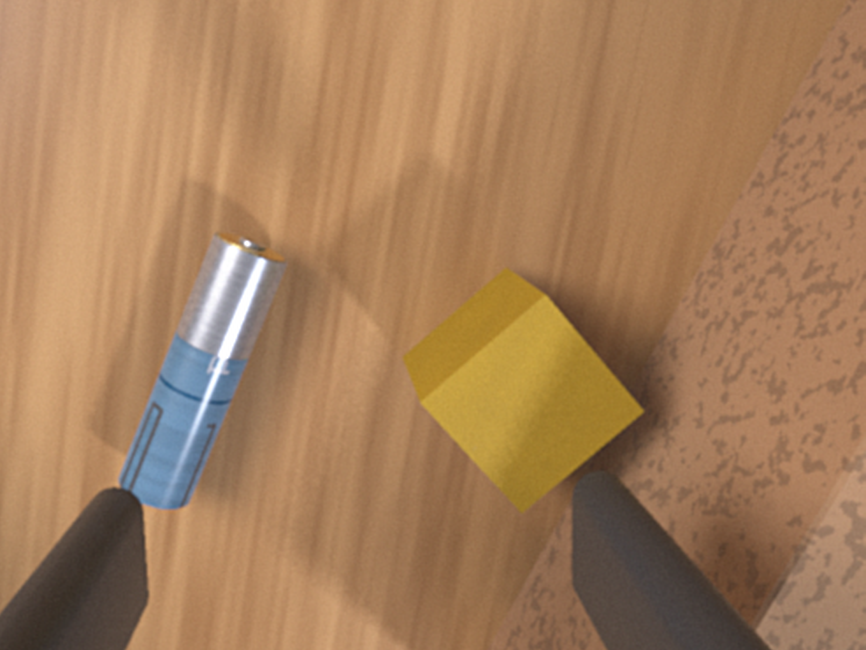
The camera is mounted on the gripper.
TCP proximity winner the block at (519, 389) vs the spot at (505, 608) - The block at (519, 389).
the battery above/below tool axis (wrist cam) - 16 mm up.
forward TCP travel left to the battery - 54 mm.
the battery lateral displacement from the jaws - 36 mm to the left.
